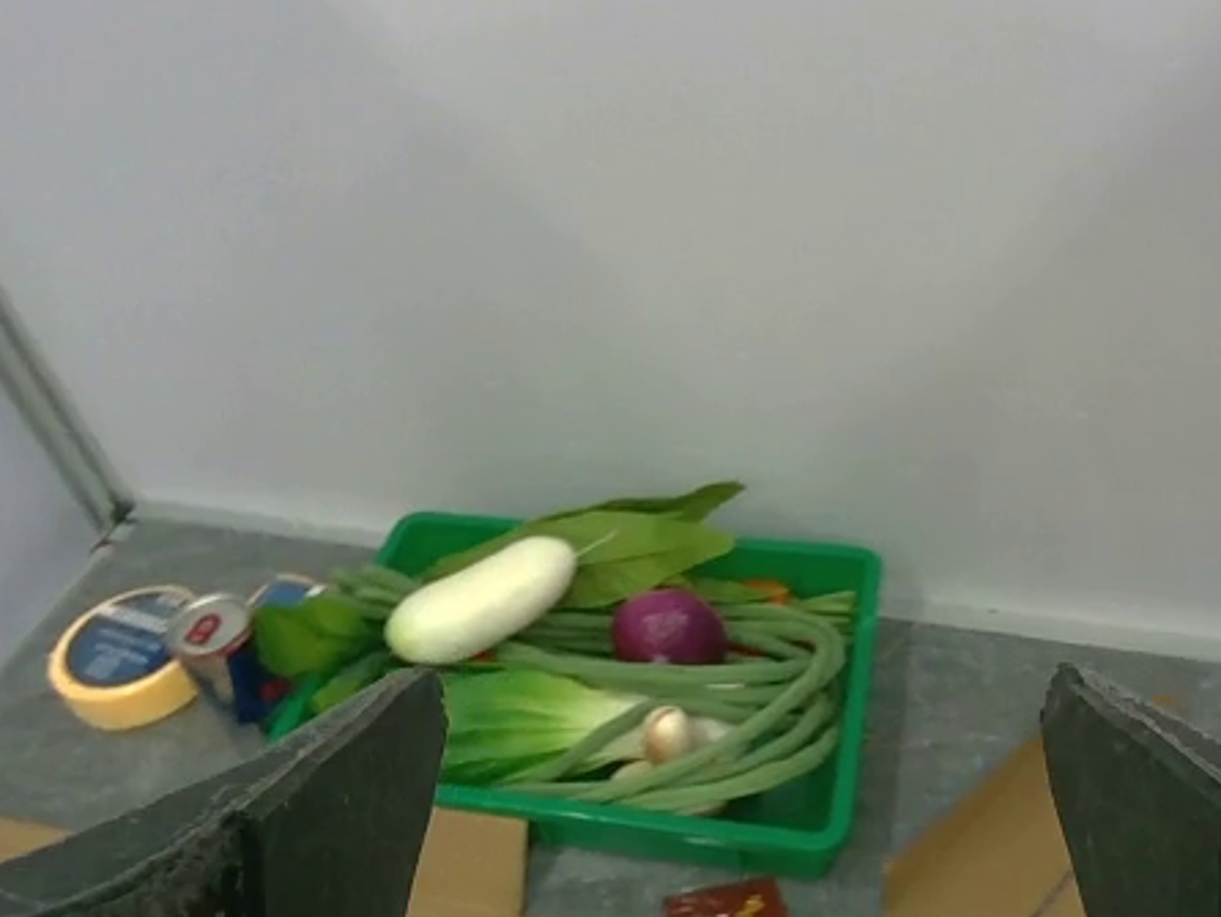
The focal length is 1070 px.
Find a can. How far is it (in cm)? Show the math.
Position in the image: (214, 630)
Opposite edges: (200, 597), (235, 718)
Apparent size = sqrt((235 - 200)^2 + (718 - 597)^2) = 126 px
Physical size ≈ 7.9 cm
Depth = focal length * physical size / apparent size = 1070 * 7.9 / 126 = 67.1 cm
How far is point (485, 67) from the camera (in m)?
0.609
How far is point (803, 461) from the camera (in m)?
0.758
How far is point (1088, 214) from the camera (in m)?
0.590
